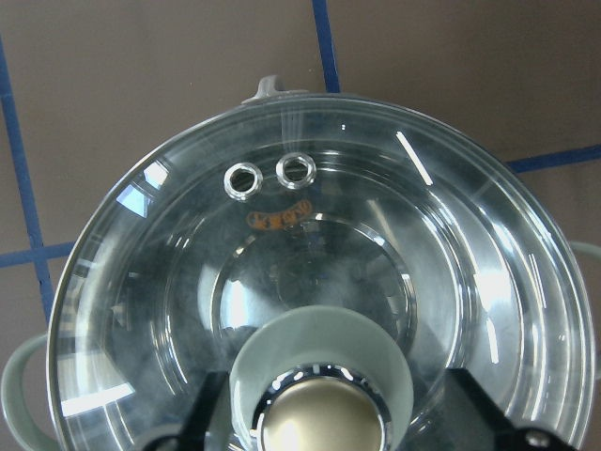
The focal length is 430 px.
**Please determine how far apart the spot at pixel (540, 41) and the spot at pixel (100, 36) are. In cm, please. A rough figure will do.**
approx. 32 centimeters

**What's the distance from my viewpoint to the spot at pixel (496, 180)? In cm, please. A rough figure will do.**
approx. 19 centimeters

**How far is the spot at pixel (548, 403) from me, looking through this camera? In cm, please. A rough figure will do.**
approx. 19 centimeters

**Estimate depth: the spot at pixel (540, 41). In cm, please. A rough figure will do.**
approx. 31 centimeters

**From this vantage point, how far off is the spot at pixel (427, 276)? In cm, please. A rough figure will do.**
approx. 23 centimeters

**I want to know how far the spot at pixel (258, 106) is from the camera. In cm, please. A rough figure will do.**
approx. 19 centimeters

**In this picture, how far from the camera is the spot at pixel (479, 183)? In cm, please. A rough figure will do.**
approx. 19 centimeters

**From the camera's point of view, is the spot at pixel (100, 36) more than 50 centimeters away? Answer yes or no.**
no

